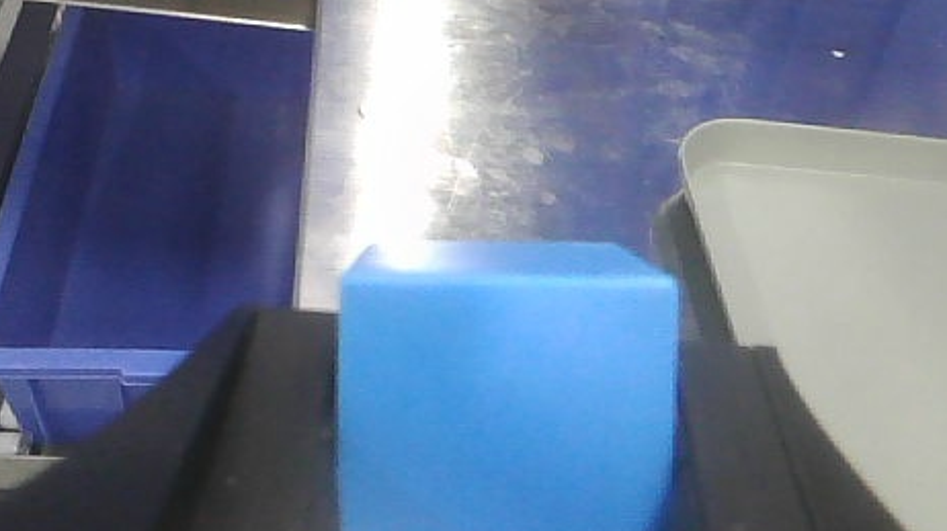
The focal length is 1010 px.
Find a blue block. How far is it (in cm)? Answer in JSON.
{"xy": [509, 370], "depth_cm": 9.5}
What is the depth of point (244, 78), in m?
1.203
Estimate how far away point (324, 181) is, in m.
0.378
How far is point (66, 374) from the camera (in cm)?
75.5
